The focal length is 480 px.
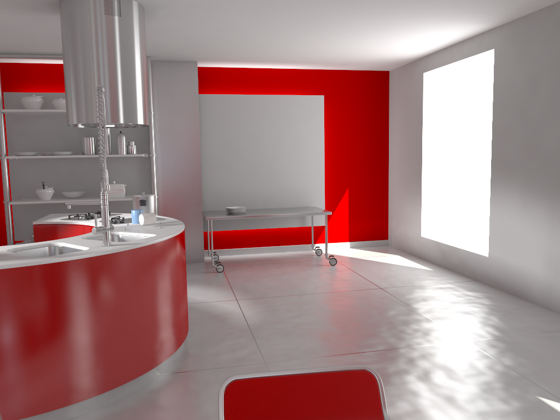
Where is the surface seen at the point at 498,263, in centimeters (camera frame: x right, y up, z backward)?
(220, -54, -488)

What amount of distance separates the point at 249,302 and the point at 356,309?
1022 millimetres

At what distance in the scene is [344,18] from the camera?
4.36 meters

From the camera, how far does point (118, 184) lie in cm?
578

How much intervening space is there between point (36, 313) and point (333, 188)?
5173 mm

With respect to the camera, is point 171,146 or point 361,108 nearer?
point 171,146

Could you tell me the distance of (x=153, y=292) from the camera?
2.96 metres

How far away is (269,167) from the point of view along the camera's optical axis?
259 inches

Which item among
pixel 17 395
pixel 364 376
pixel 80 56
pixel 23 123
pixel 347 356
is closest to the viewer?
pixel 364 376

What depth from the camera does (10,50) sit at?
5.36 meters

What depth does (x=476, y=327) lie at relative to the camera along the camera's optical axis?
3.83 m

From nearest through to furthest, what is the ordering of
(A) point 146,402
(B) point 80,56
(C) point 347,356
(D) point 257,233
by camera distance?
(A) point 146,402 < (C) point 347,356 < (B) point 80,56 < (D) point 257,233

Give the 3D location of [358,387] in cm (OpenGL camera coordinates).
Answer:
(19, -43, -117)

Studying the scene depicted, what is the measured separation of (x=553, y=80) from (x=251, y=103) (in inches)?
141

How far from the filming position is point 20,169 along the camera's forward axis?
592cm

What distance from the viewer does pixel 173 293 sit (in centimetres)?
318

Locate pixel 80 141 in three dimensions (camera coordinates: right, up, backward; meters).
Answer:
(-2.48, 0.85, -6.03)

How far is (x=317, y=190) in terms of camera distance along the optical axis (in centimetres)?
675

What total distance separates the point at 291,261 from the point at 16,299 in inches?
169

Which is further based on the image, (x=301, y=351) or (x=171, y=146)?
(x=171, y=146)

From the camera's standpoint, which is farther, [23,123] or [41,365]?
[23,123]

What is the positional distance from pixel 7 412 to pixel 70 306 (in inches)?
22.4

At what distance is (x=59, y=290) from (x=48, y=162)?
4.03 m
